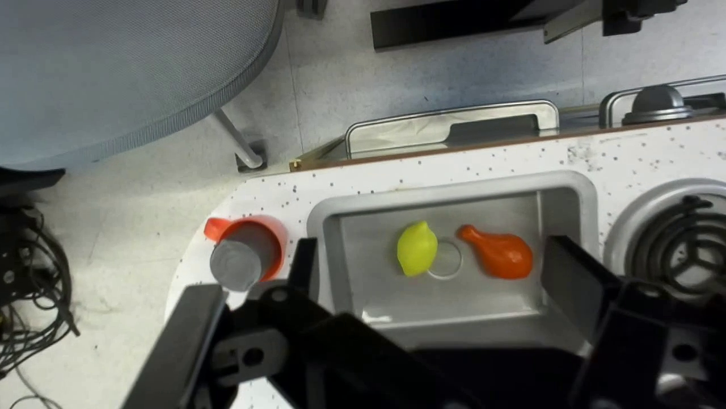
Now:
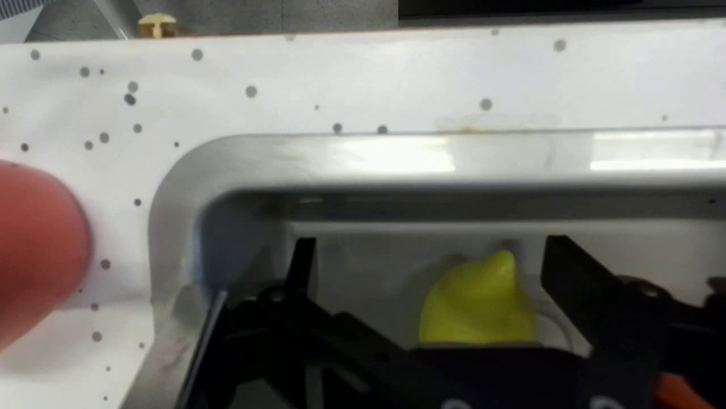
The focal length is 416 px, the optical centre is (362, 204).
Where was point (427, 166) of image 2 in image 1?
[387, 200]
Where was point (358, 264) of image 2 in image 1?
[369, 231]
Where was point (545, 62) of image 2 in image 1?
[416, 168]
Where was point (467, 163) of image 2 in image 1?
[399, 198]
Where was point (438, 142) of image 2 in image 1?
[389, 194]
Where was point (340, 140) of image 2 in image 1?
[360, 196]
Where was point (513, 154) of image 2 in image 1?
[411, 194]
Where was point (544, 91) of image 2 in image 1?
[417, 175]
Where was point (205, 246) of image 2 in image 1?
[321, 232]
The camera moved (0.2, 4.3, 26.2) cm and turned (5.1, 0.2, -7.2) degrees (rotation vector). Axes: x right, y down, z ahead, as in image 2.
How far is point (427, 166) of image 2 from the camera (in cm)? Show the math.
Match in image 1: (387, 200)
Lens distortion: small
Corrected for the turn = (387, 200) rotated by (-5.1, -0.2, 7.2) degrees = (384, 240)
Disparity in y = 240 - 166 = 74 px
Pixels from centre = 240 - 204 = 36 px
Depth = (focal length · move down - pixels from centre · move ahead) / disparity = (416 · 4.3 - 36 · 26.2) / 74 = (1788.8 - 943.2) / 74 = 845.6 / 74 = 11.4 cm
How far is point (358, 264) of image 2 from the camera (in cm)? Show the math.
Match in image 1: (369, 231)
Lens distortion: small
Corrected for the turn = (369, 231) rotated by (-5.1, -0.2, 7.2) degrees = (362, 269)
Disparity in y = 269 - 264 = 5 px, too small to triangulate
Depth by eye ≈ 16.9 cm
